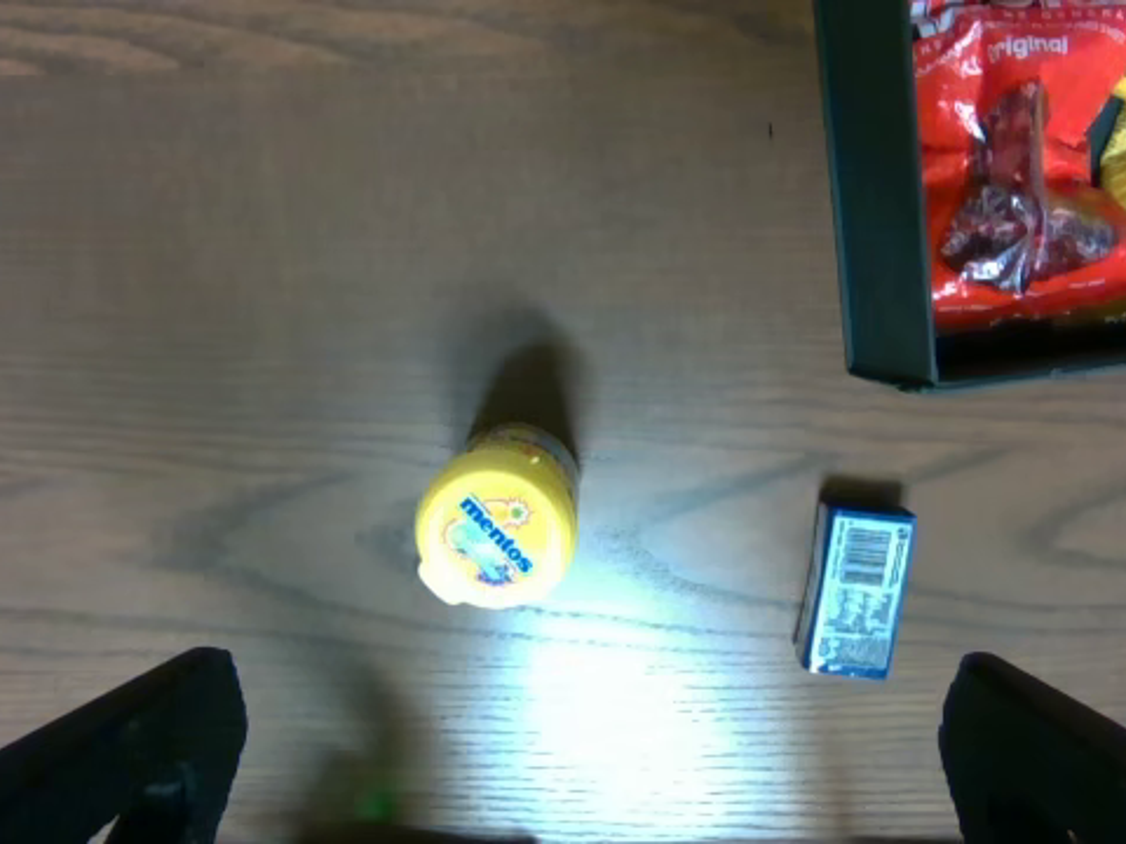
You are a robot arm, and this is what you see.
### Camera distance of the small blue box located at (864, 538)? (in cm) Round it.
I'd estimate 33 cm.

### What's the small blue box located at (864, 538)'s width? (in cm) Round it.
About 4 cm, judging by the image.

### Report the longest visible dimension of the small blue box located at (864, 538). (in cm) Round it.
Maybe 8 cm.

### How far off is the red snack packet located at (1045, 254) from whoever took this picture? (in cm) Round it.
About 28 cm.

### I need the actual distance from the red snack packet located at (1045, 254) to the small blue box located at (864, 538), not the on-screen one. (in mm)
It comes to 133 mm.

